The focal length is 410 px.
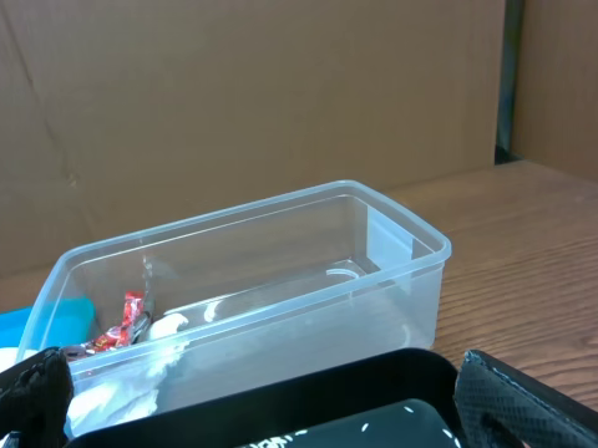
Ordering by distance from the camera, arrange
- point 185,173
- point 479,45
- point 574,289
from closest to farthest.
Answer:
point 574,289 < point 185,173 < point 479,45

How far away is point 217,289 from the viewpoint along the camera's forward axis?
1.480 ft

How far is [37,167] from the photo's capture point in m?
0.521

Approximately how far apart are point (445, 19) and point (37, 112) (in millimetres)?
573

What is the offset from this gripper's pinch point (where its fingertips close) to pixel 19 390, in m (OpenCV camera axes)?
(-0.043, -0.003, -0.024)

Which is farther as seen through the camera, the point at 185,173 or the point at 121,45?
the point at 185,173

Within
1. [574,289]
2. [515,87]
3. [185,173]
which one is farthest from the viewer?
[515,87]

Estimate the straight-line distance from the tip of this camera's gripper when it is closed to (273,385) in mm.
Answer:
193

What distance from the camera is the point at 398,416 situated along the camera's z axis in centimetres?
29.1

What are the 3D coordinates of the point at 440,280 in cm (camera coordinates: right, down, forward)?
(10.4, 4.2, 31.1)

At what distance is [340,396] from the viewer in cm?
28.6

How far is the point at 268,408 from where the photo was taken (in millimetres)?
276

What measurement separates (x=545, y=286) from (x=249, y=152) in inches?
15.53

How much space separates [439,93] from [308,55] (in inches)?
8.48

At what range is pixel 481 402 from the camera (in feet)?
0.289

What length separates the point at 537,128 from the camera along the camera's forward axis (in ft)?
2.186

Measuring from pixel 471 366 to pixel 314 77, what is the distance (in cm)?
53.6

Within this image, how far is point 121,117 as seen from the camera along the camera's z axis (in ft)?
1.722

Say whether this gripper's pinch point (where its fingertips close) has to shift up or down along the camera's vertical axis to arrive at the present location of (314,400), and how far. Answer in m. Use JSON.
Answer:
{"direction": "down", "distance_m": 0.088}

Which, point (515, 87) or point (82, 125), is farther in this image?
point (515, 87)

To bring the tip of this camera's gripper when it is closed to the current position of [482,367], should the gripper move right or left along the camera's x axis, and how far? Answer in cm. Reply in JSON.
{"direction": "right", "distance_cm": 4.7}

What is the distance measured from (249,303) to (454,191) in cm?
37.3

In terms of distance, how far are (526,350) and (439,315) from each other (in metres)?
0.073

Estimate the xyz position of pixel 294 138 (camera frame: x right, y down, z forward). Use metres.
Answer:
(-0.008, -0.126, 0.601)

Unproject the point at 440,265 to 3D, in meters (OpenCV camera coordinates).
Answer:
(0.100, 0.030, 0.300)

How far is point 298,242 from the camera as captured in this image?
0.457 m
